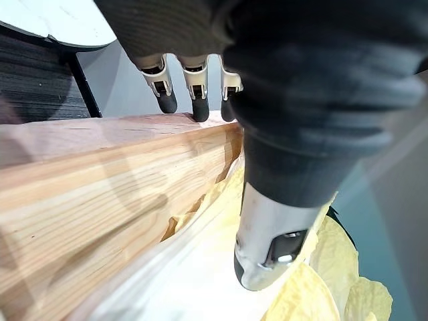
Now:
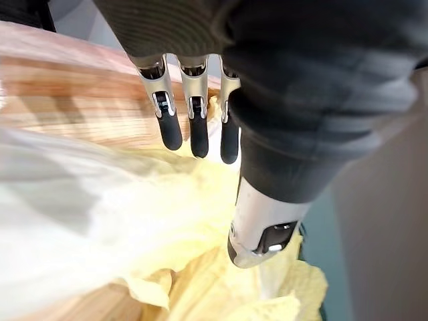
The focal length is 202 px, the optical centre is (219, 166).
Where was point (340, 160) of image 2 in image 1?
on the gripper
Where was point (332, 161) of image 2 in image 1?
on the gripper
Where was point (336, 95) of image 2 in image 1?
on the gripper
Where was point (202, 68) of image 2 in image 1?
on the gripper
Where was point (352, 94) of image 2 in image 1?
on the gripper
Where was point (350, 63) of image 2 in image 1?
on the gripper
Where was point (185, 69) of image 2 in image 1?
on the gripper
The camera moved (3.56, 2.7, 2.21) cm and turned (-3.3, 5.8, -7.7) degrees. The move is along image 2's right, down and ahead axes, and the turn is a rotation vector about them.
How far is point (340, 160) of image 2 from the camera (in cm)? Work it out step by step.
Same point in image 1: it moves with the camera, so can't triangulate
Estimated depth: about 6.1 cm
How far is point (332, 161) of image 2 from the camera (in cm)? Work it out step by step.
Same point in image 1: it moves with the camera, so can't triangulate
Estimated depth: about 6.1 cm
